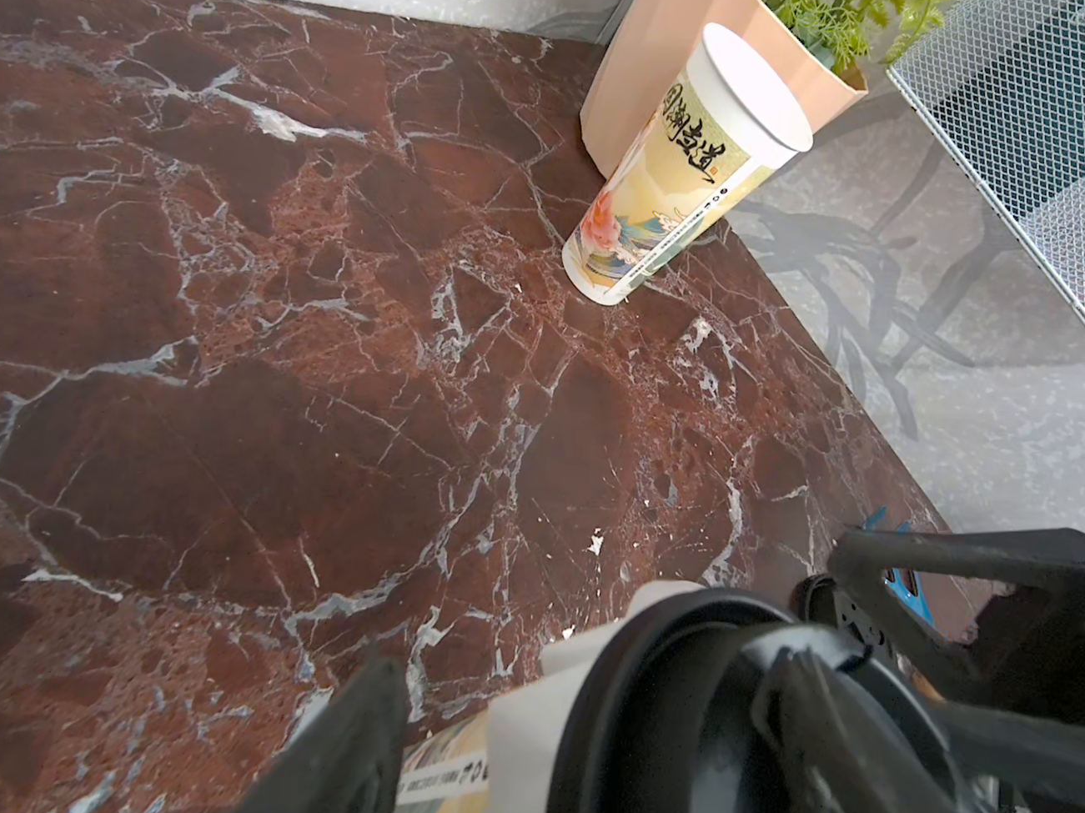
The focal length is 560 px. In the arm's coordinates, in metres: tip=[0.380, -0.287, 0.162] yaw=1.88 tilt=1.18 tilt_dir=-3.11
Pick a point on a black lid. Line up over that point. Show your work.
Black lid: at (665, 649)
Where the gripper would land: (588, 685)
Error right in the picture ≈ 0.013 m
Error up in the picture ≈ 0.005 m
Picture right, in the arm's axes = (cos(yaw), sin(yaw)) = (cos(1.88), sin(1.88)) = (-0.304, 0.953)
Picture up, in the arm's axes = (-sin(yaw), cos(yaw)) = (-0.953, -0.304)
Move = error right × picture right + error up × picture up = 0.013 × (-0.304, 0.953) + 0.005 × (-0.953, -0.304) = (-0.009, 0.011) m
Goal = tip + move = (0.380, -0.287) + (-0.009, 0.011) = (0.371, -0.276) m
Distance to move = √((-0.009)² + 0.011²) = 0.014 m
Lined up already (within 0.02 m)? 0.014 < 0.02, so yes
